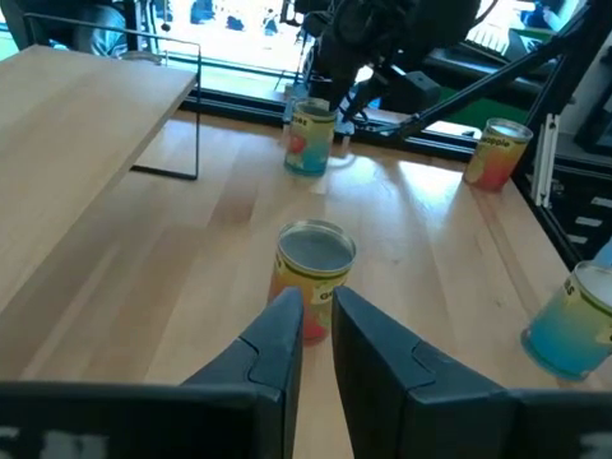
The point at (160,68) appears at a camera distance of 468 millimetres.
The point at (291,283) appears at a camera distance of 336 millimetres.
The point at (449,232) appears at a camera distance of 580 millimetres.
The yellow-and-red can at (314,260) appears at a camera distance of 334 millimetres.
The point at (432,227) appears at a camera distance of 584 millimetres.
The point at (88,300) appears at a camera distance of 380 millimetres.
